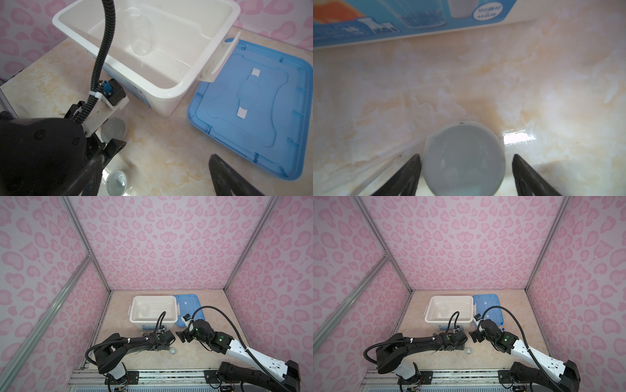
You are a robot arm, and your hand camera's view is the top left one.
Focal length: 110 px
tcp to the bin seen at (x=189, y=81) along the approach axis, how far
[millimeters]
Around 72mm to go.
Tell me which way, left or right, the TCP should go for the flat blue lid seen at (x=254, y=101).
Right for the flat blue lid seen at (x=254, y=101).
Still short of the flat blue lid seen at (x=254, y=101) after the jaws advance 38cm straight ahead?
No.
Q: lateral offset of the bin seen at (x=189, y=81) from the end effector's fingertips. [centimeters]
Should be 4.5cm to the right.
